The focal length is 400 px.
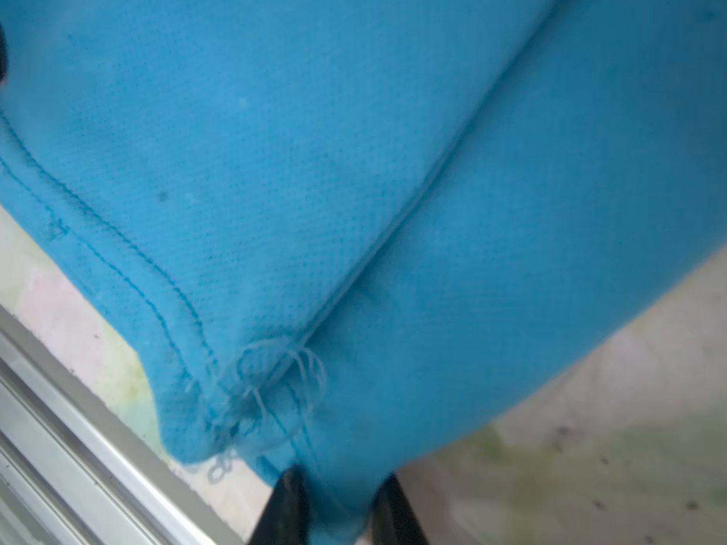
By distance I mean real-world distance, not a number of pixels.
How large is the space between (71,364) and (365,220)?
0.122m

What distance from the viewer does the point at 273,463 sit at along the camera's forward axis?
94 mm

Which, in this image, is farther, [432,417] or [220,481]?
[220,481]

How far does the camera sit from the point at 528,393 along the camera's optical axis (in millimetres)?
84

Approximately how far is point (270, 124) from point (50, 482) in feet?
0.531

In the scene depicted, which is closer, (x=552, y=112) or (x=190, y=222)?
(x=552, y=112)

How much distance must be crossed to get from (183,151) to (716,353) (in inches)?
4.37

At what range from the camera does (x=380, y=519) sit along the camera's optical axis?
7.6 cm

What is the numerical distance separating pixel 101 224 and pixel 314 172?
0.206 feet

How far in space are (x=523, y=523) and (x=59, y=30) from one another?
159 millimetres

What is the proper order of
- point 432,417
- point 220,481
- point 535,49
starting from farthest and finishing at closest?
point 220,481 > point 432,417 > point 535,49

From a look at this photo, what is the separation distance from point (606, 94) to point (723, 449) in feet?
0.207

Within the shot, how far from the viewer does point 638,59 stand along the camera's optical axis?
0.211ft

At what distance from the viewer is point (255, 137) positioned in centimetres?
8.0

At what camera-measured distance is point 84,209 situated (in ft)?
0.328

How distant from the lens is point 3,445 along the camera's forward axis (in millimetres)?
153

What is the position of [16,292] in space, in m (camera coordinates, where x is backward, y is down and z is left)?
(-0.134, 0.006, 0.126)

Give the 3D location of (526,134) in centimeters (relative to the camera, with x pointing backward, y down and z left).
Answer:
(-6.9, -2.2, -2.7)

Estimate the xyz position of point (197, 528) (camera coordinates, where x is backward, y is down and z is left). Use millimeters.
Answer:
(-124, 77, 54)

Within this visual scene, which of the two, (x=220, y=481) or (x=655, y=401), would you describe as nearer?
(x=655, y=401)

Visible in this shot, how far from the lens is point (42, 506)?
0.150m

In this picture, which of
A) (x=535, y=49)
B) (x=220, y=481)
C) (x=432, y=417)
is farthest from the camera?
(x=220, y=481)

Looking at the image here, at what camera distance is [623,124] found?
0.066m
